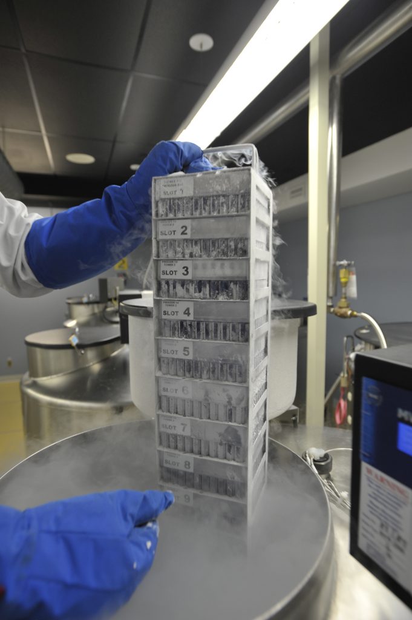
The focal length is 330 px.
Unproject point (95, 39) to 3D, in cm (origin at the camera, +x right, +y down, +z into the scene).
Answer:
(-52, -127, 155)

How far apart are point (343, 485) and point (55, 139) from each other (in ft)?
10.3

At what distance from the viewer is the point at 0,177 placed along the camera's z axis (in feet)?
9.28

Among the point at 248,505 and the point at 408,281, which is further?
the point at 408,281

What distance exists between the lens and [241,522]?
47 centimetres

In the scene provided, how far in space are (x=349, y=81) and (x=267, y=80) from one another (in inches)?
23.8

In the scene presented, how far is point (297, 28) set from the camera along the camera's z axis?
1091mm

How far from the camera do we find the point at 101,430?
0.77 metres

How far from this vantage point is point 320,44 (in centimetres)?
127

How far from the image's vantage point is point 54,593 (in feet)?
1.11

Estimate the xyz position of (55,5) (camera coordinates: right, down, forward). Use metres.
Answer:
(-0.62, -1.25, 1.36)

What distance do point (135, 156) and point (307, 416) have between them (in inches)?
112

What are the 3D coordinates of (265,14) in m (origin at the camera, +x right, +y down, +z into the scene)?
(0.19, -0.96, 1.07)

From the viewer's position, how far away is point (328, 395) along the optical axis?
158cm

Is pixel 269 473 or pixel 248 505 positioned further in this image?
pixel 269 473

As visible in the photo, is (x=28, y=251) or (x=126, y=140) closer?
(x=28, y=251)

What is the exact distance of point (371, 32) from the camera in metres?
1.16

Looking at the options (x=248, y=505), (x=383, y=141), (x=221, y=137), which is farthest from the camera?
(x=221, y=137)

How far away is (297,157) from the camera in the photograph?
2668 millimetres

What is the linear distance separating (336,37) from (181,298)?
169cm

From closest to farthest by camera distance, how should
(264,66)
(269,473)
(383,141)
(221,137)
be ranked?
(269,473), (264,66), (383,141), (221,137)

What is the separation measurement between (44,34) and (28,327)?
3840mm

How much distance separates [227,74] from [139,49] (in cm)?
58
